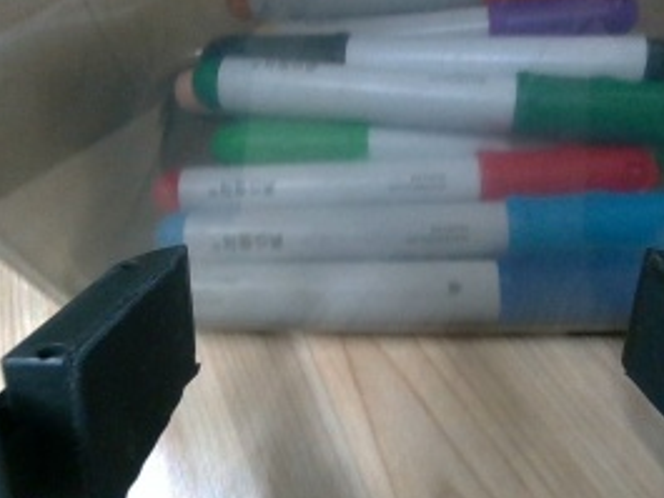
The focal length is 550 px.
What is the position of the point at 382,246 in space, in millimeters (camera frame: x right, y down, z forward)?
(13, -1, 138)

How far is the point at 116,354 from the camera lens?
2.79 inches

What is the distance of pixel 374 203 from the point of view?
14.2cm

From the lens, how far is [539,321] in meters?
0.129

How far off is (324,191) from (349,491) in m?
0.073

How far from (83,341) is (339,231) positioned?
0.082 meters

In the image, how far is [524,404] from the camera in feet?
0.408

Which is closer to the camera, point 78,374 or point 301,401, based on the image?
point 78,374

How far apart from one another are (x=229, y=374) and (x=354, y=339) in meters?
0.033

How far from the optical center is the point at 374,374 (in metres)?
0.135

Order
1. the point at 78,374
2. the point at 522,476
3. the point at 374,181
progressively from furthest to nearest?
the point at 374,181, the point at 522,476, the point at 78,374

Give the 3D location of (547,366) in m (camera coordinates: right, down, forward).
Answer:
(0.052, 0.029, 0.129)

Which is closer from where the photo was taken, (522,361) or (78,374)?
(78,374)

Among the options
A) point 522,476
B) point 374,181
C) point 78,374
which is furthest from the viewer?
point 374,181

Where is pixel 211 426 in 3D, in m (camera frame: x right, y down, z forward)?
(-0.029, 0.043, 0.132)

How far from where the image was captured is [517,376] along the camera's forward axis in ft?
0.423

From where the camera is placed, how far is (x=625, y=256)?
0.127m

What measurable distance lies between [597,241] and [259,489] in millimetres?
98

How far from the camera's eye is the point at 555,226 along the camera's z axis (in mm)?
131

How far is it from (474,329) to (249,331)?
5.8 cm

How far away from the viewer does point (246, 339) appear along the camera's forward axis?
5.74 inches

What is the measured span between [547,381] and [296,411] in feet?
0.198

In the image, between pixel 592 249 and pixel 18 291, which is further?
pixel 18 291
